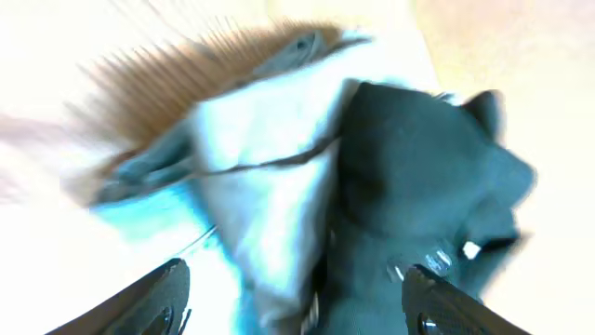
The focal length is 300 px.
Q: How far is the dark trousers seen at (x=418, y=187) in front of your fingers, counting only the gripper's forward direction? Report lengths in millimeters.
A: 62 mm.
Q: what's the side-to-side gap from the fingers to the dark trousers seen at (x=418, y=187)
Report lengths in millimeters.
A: 62 mm to the right.
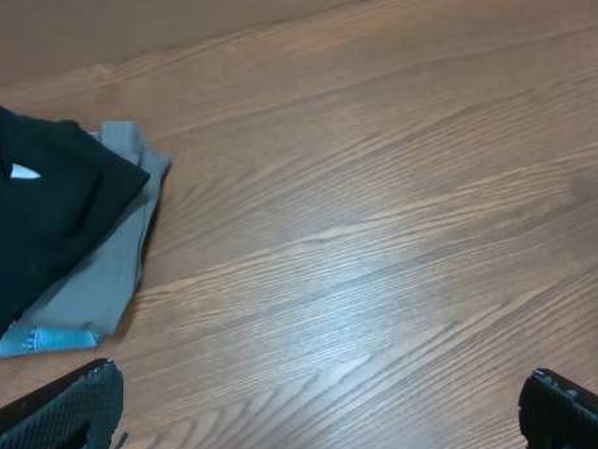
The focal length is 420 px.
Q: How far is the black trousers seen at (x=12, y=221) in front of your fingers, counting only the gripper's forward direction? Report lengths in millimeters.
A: 295 mm.
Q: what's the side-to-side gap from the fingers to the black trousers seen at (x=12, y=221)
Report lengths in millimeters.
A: 301 mm to the left.
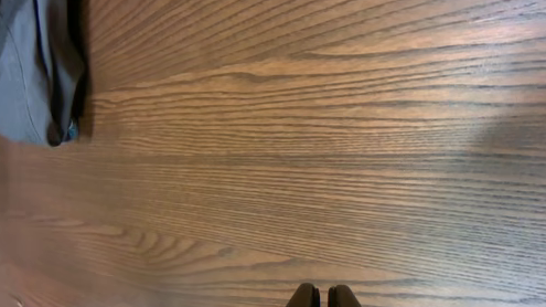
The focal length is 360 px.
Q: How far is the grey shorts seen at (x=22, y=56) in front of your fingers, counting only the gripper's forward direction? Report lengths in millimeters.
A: 266 mm.
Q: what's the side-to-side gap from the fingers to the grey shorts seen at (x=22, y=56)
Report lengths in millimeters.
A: 277 mm to the left.
